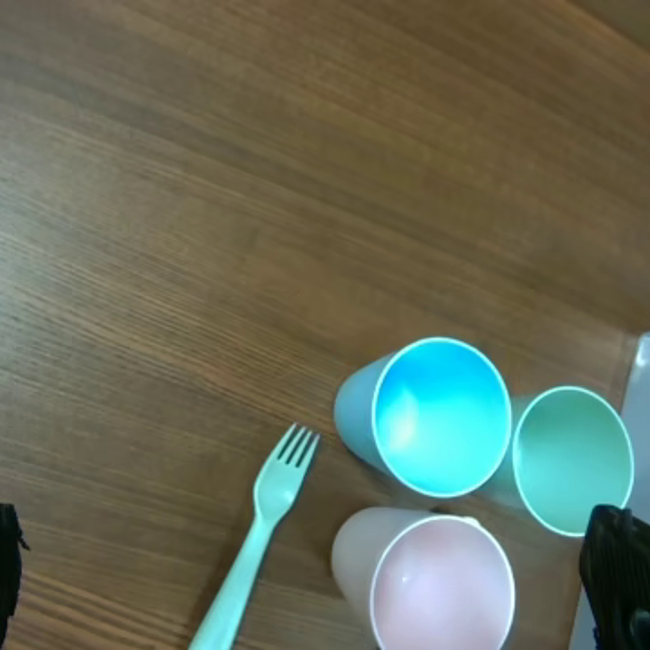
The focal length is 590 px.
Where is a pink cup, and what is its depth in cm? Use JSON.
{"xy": [421, 569], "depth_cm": 29.3}
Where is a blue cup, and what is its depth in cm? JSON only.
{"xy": [421, 403], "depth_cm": 35.4}
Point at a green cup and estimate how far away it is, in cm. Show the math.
Position in the image: (569, 470)
Edges: (543, 526), (590, 391)
Size in the image = √((590 − 543)² + (526 − 391)²) = 143 px
Physical size ≈ 7.5 cm
Distance from the camera = focal length × physical size ÷ size in the image = 590 × 7.5 ÷ 143 = 30.9 cm
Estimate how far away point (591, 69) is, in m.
0.447
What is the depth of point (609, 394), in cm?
41.5
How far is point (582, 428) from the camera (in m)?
0.329
